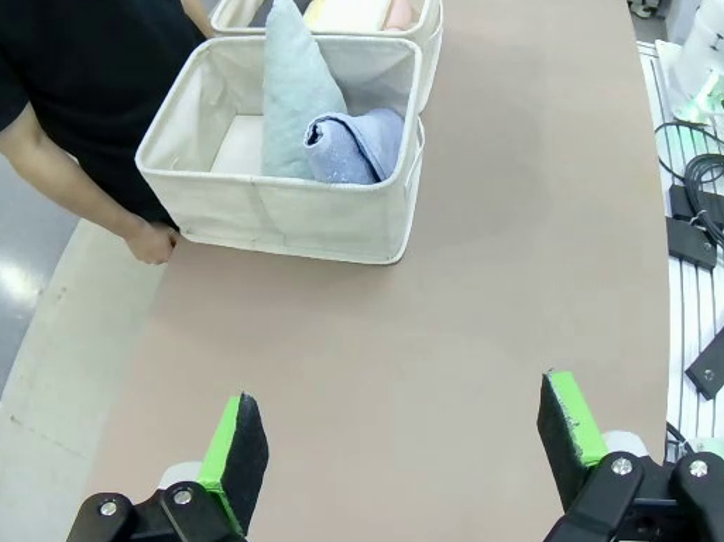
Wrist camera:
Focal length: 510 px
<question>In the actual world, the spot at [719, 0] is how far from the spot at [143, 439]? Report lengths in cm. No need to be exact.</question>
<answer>Just about 108cm.</answer>
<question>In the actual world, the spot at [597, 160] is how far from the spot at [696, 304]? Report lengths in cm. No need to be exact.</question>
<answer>Just about 28cm.</answer>
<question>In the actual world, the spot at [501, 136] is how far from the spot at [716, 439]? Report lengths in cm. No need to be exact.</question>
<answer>Just about 52cm.</answer>
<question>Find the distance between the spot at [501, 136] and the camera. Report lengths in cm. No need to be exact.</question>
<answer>Roughly 64cm from the viewpoint.</answer>
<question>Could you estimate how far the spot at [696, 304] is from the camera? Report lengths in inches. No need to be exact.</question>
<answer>26in from the camera.</answer>
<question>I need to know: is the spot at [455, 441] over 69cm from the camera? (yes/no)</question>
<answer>No.</answer>
